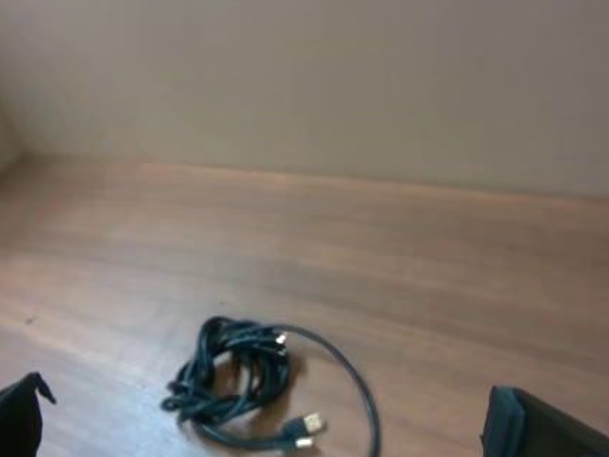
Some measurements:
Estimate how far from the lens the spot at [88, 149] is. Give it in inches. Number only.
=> 35.4
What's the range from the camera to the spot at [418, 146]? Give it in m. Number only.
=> 0.603
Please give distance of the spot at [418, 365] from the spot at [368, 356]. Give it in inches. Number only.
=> 1.8
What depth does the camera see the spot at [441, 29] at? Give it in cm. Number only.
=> 50.5
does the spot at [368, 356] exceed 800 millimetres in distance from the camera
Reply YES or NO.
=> NO
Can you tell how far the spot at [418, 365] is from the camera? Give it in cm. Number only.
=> 42.1
